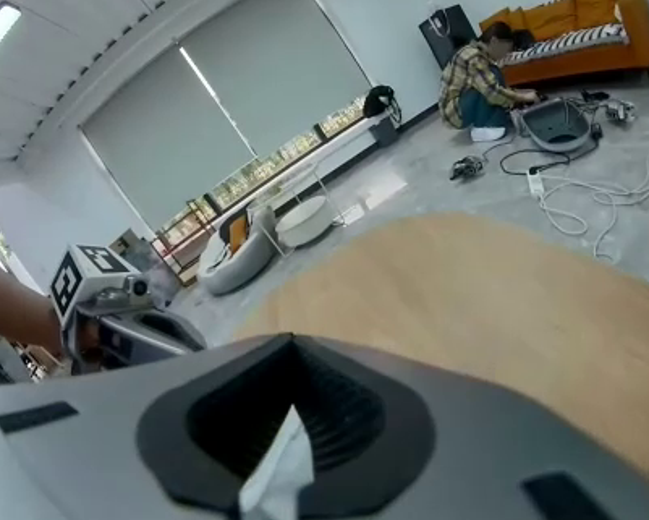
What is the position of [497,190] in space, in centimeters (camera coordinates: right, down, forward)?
(81.2, -29.4, 99.3)

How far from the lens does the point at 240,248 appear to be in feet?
5.703

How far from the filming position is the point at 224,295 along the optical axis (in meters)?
1.860

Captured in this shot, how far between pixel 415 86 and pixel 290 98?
1607 millimetres

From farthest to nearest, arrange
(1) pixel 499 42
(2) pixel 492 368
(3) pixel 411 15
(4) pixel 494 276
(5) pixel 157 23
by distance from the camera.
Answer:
(3) pixel 411 15, (5) pixel 157 23, (1) pixel 499 42, (4) pixel 494 276, (2) pixel 492 368

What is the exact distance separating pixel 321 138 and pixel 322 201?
1.569 m

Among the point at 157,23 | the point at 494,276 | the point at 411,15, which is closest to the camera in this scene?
the point at 494,276

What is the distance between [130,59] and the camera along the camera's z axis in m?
1.705

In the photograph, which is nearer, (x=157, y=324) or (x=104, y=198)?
(x=157, y=324)

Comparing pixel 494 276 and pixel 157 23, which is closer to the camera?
pixel 494 276

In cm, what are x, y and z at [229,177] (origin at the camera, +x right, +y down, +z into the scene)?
(-116.4, -99.1, 271.8)

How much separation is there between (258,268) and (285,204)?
1242 mm

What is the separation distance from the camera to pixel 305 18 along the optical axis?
206.3cm

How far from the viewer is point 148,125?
2219 mm

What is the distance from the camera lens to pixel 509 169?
1.039 m

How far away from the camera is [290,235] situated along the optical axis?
1.673 metres

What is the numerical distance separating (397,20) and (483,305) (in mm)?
3640

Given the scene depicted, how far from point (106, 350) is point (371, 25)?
3.621 m

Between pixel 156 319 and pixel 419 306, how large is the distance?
282 millimetres

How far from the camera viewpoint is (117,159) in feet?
7.496

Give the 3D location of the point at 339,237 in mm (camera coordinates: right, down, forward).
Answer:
(94, -144, 1569)

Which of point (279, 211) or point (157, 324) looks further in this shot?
point (279, 211)

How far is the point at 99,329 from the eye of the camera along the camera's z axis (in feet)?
0.578
